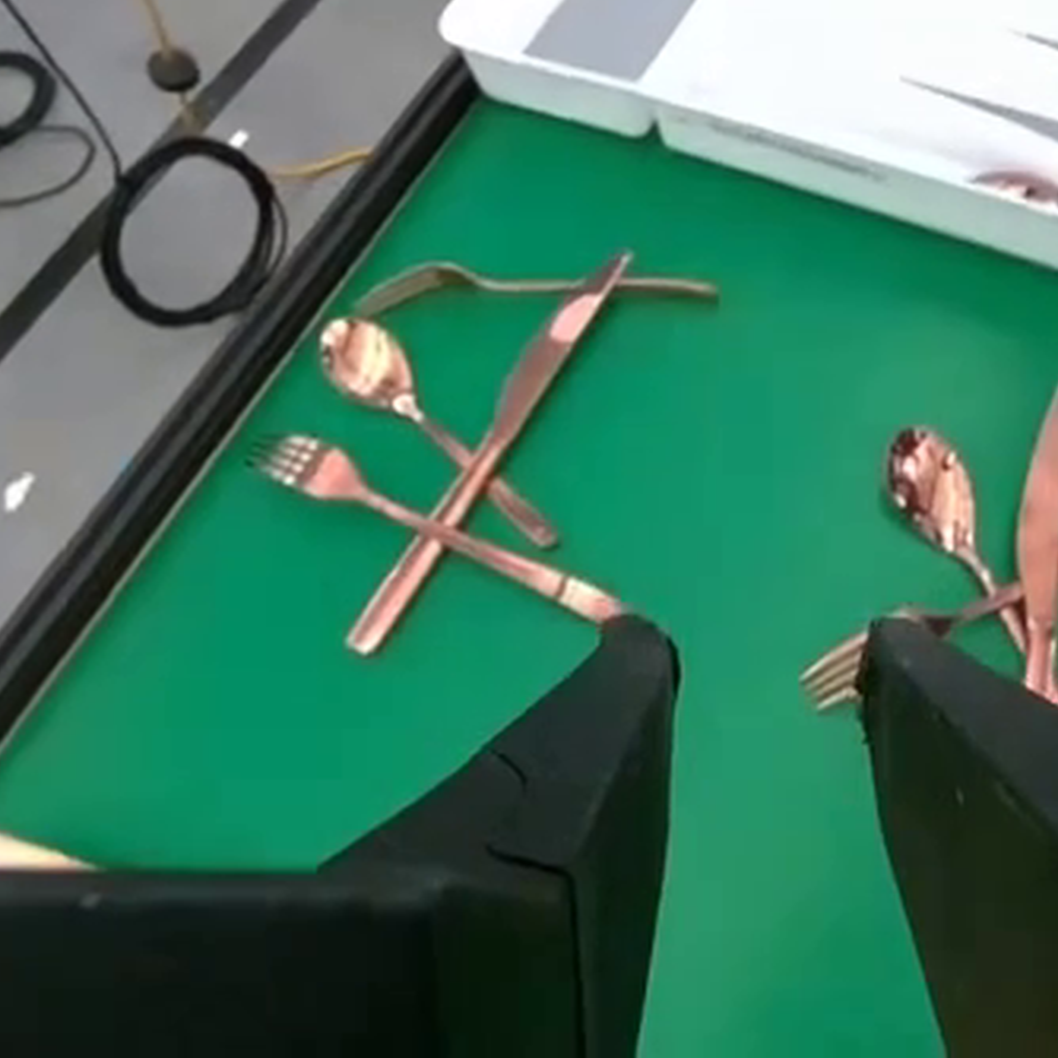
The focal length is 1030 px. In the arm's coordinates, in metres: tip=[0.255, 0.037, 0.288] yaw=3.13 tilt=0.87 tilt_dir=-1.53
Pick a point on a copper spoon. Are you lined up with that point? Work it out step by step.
Copper spoon: pixel (929, 483)
Going straight down, the gripper lands at: (760, 959)
Gap right in the image ≈ 0.079 m
Gap up in the image ≈ 0.184 m
Image right, in the arm's axes = (cos(yaw), sin(yaw)) = (cos(3.13), sin(3.13)) = (-1.000, 0.012)
Image up, in the arm's axes = (-sin(yaw), cos(yaw)) = (-0.012, -1.000)
Move = gap right × image right + gap up × image up = 0.079 × (-1.000, 0.012) + 0.184 × (-0.012, -1.000) = (-0.081, -0.183) m
Target = tip + move = (0.255, 0.037) + (-0.081, -0.183) = (0.174, -0.146) m
Length of the move = √((-0.081)² + (-0.183)²) = 0.200 m
Lined up (within 0.02 m)? 0.200 ≥ 0.02, so no
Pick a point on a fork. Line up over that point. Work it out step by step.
Fork: pixel (831, 679)
Going straight down, the gripper lands at: (760, 959)
Gap right in the image ≈ 0.033 m
Gap up in the image ≈ 0.103 m
Image right, in the arm's axes = (cos(yaw), sin(yaw)) = (cos(3.13), sin(3.13)) = (-1.000, 0.012)
Image up, in the arm's axes = (-sin(yaw), cos(yaw)) = (-0.012, -1.000)
Move = gap right × image right + gap up × image up = 0.033 × (-1.000, 0.012) + 0.103 × (-0.012, -1.000) = (-0.034, -0.103) m
Target = tip + move = (0.255, 0.037) + (-0.034, -0.103) = (0.221, -0.066) m
Length of the move = √((-0.034)² + (-0.103)²) = 0.108 m
Lined up to begin with (within 0.02 m)? 0.108 ≥ 0.02, so no
